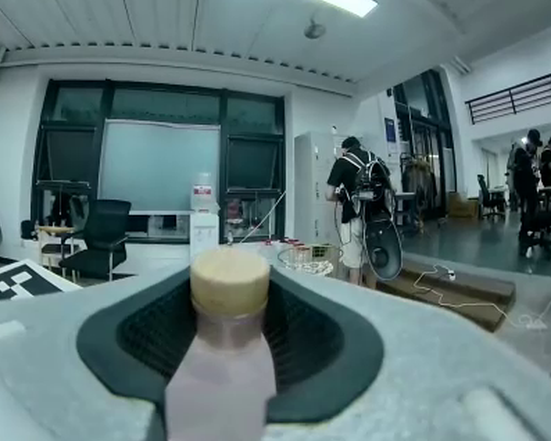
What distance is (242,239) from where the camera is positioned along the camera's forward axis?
3.014 meters

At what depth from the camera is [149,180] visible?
7.867 feet

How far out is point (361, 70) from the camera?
2.549 metres

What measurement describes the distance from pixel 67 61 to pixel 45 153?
129.2 cm

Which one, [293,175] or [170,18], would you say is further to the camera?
[293,175]

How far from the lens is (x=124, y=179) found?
2.248 meters

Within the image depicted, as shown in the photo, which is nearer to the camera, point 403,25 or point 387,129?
point 403,25

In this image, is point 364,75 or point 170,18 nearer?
point 170,18

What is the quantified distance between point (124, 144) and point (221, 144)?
1347 millimetres

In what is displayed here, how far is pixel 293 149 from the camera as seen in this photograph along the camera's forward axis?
2.772 meters

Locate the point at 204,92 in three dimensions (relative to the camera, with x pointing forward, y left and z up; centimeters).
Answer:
(247.9, 97.6, 180.6)

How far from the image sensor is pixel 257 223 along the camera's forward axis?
3125 millimetres

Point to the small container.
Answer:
(222, 383)

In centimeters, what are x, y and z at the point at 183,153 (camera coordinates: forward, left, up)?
(253.0, 122.6, 87.5)

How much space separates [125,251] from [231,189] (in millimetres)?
1568

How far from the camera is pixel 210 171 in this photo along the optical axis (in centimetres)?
272.1

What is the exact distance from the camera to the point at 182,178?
2.580 metres

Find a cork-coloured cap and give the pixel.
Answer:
(228, 283)

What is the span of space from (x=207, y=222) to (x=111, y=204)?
1049 millimetres
